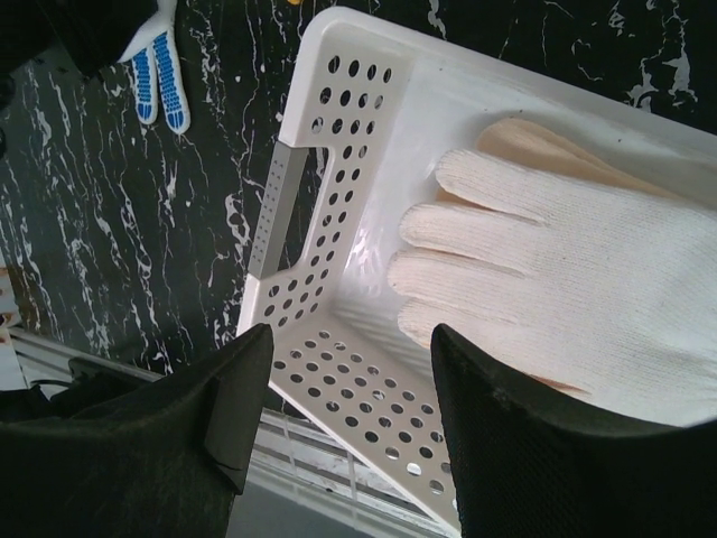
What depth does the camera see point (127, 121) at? approximately 41.7 centimeters
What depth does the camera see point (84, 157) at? approximately 47.5 centimeters
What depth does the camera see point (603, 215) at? approximately 20.1 centimeters
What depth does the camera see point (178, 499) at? approximately 7.0 centimeters
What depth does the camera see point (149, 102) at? approximately 38.8 centimeters
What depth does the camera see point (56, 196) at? approximately 53.1 centimeters
